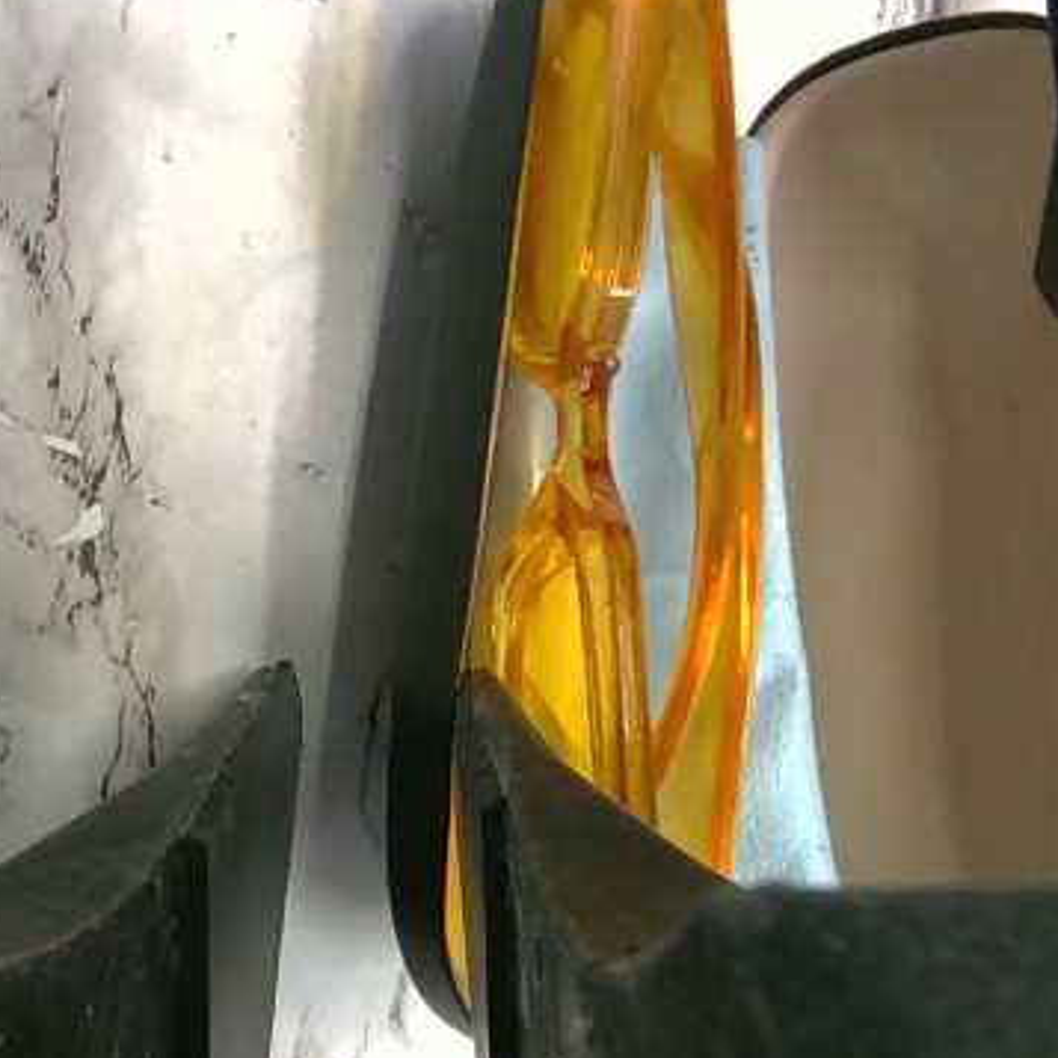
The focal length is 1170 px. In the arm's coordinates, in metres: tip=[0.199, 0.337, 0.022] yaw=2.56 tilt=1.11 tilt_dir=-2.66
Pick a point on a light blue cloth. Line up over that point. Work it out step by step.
Light blue cloth: at (789, 840)
Spot straight below the gripper: (366, 690)
Error right in the image ≈ 0.057 m
Error up in the image ≈ -0.025 m
Image right, in the arm's axes = (cos(yaw), sin(yaw)) = (cos(2.56), sin(2.56)) = (-0.836, 0.549)
Image up, in the arm's axes = (-sin(yaw), cos(yaw)) = (-0.549, -0.836)
Move = error right × image right + error up × image up = 0.057 × (-0.836, 0.549) + (-0.025) × (-0.549, -0.836) = (-0.034, 0.052) m
New position = tip + move = (0.199, 0.337) + (-0.034, 0.052) = (0.165, 0.389) m
Length of the move = √((-0.034)² + 0.052²) = 0.062 m
Already lined up (within 0.02 m)? 0.062 ≥ 0.02, so no
